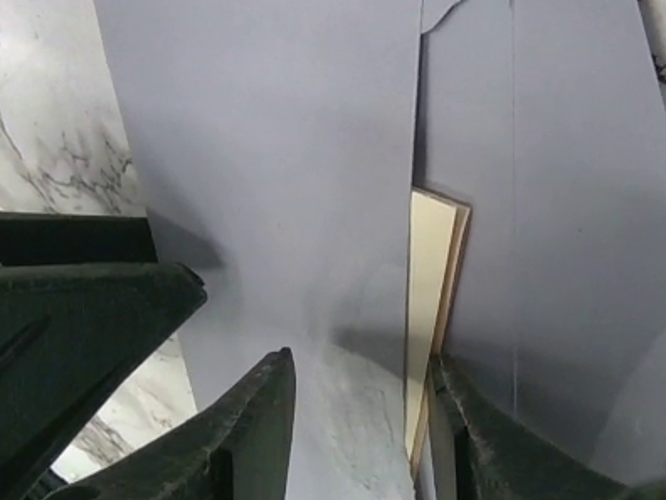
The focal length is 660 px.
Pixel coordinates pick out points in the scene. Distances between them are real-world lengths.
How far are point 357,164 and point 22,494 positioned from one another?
0.108 meters

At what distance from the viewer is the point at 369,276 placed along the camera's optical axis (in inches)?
5.84

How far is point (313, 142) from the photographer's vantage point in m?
0.145

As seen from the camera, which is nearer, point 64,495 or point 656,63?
point 64,495

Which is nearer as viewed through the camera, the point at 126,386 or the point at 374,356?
the point at 374,356

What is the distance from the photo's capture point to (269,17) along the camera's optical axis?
0.143 m

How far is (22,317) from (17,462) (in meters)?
0.035

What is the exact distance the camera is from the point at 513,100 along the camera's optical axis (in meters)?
0.113

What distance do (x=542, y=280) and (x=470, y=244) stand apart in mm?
16

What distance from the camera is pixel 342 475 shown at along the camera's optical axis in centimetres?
18.3

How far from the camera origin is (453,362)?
0.443 feet

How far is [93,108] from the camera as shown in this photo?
20.5 cm

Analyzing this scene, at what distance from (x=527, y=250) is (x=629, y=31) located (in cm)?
4.1

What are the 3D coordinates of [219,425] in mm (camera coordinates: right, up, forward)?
(-18, -27, 102)

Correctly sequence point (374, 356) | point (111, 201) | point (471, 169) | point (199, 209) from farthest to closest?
point (111, 201) > point (199, 209) > point (374, 356) > point (471, 169)

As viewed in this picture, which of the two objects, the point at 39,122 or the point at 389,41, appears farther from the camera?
the point at 39,122

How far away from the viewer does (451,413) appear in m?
0.105

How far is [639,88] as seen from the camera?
9.9 centimetres

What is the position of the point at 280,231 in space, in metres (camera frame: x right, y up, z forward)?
(-0.013, 0.004, 0.162)

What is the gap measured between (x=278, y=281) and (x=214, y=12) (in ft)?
0.213

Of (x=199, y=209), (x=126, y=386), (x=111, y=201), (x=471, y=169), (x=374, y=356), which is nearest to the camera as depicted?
(x=471, y=169)

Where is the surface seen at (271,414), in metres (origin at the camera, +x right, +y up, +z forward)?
(-0.011, -0.030, 0.121)
